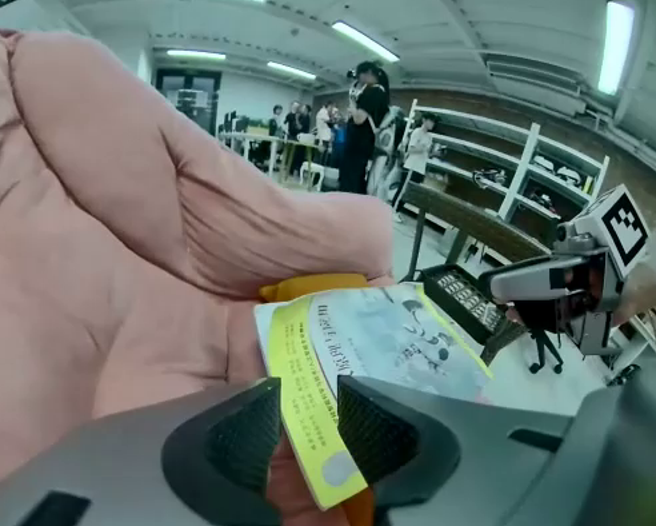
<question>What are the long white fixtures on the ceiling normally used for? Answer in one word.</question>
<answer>Lighting</answer>
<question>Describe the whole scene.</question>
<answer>A gripper is in the foreground, close to a thin book with a yellow strip, beside a large pink, wrinkled, padded surface. A second gripper with a black-and-white marker is on the right. Behind them is a bright room with white shelves, tables and several people.</answer>
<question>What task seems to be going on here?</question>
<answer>Handling a book with grippers</answer>
<question>Give me the depth of pixel [170, 178]. Give it in meters. Round it. Just the number.</question>
<answer>0.20</answer>
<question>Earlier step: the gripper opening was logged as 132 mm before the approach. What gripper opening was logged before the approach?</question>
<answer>132 mm</answer>
<question>Please report the distance between the lens and the book at pixel [382, 331]. Give it in meters. Round it. Just the number.</question>
<answer>0.23</answer>
